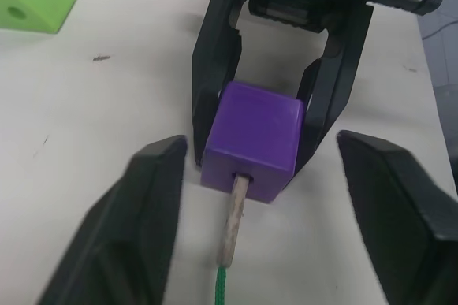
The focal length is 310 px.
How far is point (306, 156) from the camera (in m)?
0.110
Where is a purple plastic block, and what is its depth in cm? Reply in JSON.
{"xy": [253, 139], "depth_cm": 9.7}
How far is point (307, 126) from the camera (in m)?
0.107
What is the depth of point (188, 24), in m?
0.156
